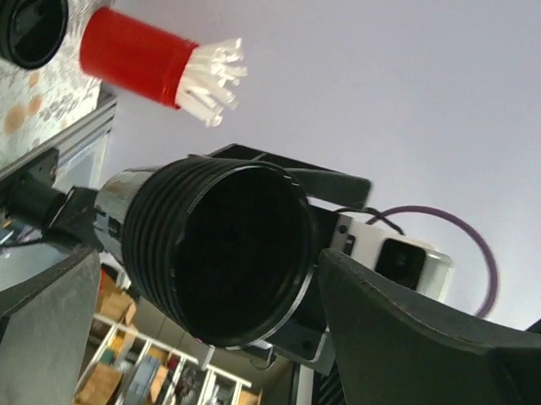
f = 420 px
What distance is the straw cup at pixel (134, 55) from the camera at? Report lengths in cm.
57.1 cm or so.
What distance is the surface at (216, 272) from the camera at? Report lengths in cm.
22.7 cm or so.
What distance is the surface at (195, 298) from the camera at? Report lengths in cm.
21.5 cm or so.
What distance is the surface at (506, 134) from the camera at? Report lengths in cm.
73.1 cm or so.
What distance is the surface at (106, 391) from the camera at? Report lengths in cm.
381.8 cm or so.
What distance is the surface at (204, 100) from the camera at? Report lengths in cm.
66.8 cm or so.
